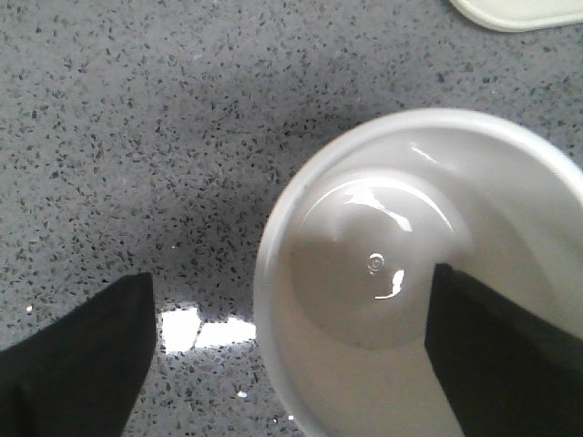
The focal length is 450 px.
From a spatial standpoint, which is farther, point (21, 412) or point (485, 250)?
point (485, 250)

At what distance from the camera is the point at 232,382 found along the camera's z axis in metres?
0.193

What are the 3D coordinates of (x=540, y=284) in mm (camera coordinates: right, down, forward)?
(82, 28, 148)

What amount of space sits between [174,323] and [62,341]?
0.401 feet

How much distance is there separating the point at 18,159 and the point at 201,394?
5.07 inches

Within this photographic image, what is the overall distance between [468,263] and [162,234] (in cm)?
13.3

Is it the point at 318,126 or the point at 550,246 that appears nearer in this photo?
the point at 550,246

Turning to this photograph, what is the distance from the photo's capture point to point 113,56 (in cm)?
19.9

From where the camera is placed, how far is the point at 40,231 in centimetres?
19.4

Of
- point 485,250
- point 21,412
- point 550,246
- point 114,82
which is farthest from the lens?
point 114,82

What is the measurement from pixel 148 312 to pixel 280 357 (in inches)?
1.37

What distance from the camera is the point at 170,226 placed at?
0.641ft

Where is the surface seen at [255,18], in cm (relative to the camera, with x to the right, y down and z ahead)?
(-1.6, -8.0, 20.1)

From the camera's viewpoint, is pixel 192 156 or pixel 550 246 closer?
pixel 550 246

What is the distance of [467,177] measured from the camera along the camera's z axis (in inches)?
5.99

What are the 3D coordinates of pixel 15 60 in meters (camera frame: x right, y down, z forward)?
(-0.121, -0.061, 0.198)

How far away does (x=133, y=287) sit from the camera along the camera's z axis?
0.327 ft

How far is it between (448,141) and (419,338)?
103 mm

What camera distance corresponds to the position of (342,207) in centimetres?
19.7

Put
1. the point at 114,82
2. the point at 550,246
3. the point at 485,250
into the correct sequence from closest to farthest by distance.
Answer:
the point at 550,246
the point at 485,250
the point at 114,82

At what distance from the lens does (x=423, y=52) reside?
0.201 meters

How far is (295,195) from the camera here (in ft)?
0.368

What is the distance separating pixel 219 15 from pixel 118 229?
0.105m
